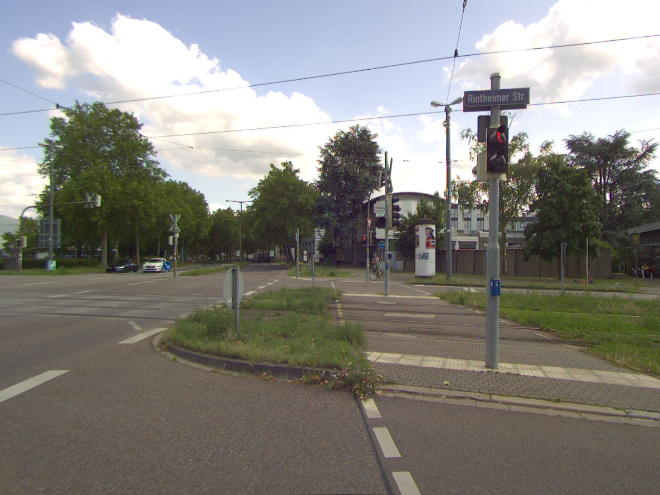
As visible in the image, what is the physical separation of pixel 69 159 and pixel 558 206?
48425 millimetres

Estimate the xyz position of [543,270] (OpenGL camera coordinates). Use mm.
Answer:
(17602, -1809, -32801)

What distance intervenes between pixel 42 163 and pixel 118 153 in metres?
8.99

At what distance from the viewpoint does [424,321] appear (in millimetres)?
8836

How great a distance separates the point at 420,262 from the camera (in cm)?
2866

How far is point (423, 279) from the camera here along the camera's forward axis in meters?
23.9

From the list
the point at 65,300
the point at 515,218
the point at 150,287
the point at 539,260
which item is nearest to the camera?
the point at 65,300

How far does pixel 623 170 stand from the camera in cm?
4808

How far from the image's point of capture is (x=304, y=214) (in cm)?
5011

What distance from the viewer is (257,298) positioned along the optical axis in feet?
39.0

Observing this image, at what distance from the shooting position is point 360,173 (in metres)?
50.0

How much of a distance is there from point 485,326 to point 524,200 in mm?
25880

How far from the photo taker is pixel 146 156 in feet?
164

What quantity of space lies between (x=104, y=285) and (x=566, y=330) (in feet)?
57.5

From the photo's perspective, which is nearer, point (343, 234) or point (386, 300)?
point (386, 300)

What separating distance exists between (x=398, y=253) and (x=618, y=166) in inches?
1300

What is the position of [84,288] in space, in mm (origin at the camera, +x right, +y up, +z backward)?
(-9754, -1588, -16604)

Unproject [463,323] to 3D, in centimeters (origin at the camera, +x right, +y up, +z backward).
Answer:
(282, -153, -840)

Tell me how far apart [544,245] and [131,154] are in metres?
43.3

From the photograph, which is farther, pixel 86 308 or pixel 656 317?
pixel 86 308

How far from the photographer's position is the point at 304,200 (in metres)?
47.8

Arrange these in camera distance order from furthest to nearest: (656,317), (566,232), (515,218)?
(515,218) → (566,232) → (656,317)

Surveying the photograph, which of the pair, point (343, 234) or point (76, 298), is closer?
point (76, 298)
